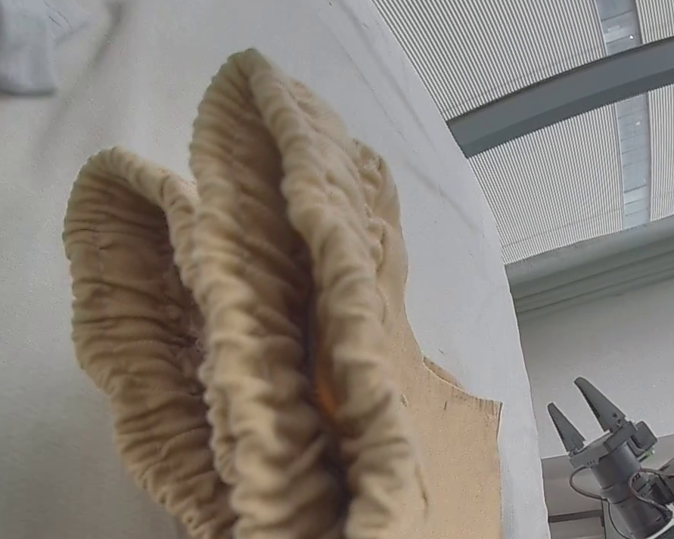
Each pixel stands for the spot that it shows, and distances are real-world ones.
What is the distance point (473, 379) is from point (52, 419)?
473 millimetres

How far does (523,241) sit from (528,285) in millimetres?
211

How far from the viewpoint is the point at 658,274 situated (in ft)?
5.337

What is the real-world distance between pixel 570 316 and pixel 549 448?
0.681m

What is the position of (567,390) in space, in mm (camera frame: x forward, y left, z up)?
(1711, -1150, -556)

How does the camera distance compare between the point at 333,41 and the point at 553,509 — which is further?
the point at 553,509

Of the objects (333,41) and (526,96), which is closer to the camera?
(333,41)

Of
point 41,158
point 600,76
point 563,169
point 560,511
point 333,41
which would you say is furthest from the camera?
point 560,511

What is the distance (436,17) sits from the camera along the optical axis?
3.606 ft

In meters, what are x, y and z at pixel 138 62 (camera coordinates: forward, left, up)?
(0.169, 0.092, 0.103)

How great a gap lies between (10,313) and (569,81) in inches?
61.84

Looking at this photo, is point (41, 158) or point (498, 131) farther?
point (498, 131)

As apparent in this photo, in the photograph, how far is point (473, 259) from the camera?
0.734 m

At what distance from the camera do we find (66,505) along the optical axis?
83 millimetres

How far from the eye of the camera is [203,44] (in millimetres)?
220

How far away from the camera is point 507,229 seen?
66.56 inches

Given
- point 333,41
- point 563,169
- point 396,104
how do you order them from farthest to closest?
point 563,169
point 396,104
point 333,41

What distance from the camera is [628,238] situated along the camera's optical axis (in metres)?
1.514

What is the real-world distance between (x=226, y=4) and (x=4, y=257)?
0.821ft

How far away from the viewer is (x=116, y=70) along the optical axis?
15.5cm

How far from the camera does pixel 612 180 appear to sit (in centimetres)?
144.2

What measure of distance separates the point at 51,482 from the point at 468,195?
1.011 m

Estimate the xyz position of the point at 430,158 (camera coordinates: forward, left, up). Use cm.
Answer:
(65.8, -15.6, 19.0)
